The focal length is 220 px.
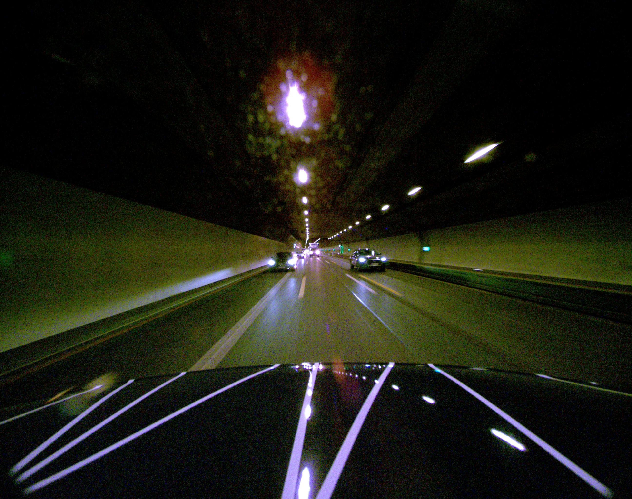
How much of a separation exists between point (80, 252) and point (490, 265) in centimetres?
1748

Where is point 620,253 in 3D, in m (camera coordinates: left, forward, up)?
(-10.47, 7.67, -0.06)

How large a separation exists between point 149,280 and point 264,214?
12.8m

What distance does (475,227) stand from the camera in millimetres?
14157

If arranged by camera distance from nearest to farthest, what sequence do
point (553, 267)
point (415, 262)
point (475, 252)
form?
point (553, 267) < point (475, 252) < point (415, 262)

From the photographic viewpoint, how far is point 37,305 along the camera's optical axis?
13.3 ft

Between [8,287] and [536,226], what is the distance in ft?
55.6

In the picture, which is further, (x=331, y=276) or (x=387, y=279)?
(x=331, y=276)

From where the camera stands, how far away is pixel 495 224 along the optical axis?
496 inches

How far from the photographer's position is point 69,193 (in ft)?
15.0

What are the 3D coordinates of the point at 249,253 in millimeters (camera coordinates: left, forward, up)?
(5580, 18350, -93)

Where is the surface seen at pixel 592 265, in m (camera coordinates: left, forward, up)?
(-10.42, 8.42, -0.52)

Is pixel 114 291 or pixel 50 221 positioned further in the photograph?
pixel 114 291

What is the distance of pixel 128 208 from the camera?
6052 mm

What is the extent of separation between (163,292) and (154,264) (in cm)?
96

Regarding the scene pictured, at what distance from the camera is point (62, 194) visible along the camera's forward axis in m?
4.45

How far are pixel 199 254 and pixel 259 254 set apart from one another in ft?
38.4

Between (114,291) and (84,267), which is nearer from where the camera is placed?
(84,267)

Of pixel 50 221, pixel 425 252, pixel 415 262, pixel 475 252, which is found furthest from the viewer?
pixel 415 262

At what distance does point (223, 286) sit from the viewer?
34.5 feet

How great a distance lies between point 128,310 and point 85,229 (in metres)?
2.21

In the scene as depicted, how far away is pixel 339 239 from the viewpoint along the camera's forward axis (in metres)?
71.8

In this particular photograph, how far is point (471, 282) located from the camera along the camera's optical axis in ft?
26.3
